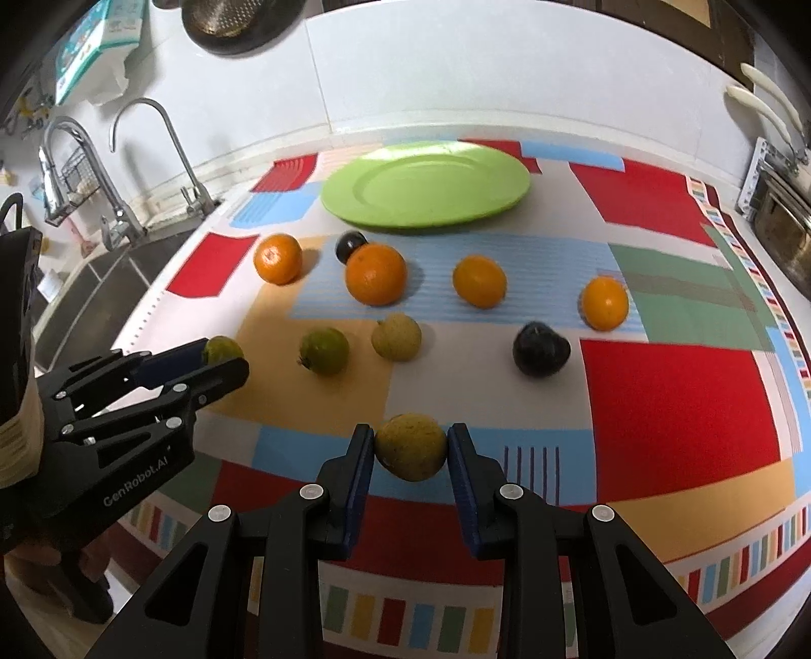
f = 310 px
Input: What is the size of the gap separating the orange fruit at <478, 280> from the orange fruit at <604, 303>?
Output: approximately 4.9 centimeters
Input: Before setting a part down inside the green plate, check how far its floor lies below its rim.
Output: approximately 1.5 centimeters
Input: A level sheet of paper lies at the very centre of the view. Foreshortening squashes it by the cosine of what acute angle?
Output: approximately 39 deg
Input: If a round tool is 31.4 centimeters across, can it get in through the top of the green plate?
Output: no
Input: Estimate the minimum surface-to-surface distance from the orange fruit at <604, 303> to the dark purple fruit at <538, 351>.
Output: approximately 3.6 centimeters
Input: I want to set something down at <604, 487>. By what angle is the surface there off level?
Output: approximately 0 deg
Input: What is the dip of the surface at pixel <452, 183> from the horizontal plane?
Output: approximately 2 deg
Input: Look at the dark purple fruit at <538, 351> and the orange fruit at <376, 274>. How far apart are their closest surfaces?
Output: approximately 7.3 centimeters
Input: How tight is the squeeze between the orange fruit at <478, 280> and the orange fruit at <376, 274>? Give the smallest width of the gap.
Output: approximately 2.9 centimeters
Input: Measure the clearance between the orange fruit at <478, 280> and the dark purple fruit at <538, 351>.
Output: approximately 2.9 centimeters
